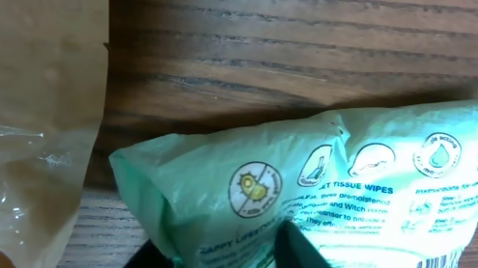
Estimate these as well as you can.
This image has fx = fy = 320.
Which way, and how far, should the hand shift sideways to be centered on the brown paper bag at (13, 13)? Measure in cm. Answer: Left 4.0 cm
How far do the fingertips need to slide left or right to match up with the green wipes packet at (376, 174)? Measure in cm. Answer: Right 4.1 cm
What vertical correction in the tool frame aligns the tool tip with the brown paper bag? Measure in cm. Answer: Up 6.5 cm
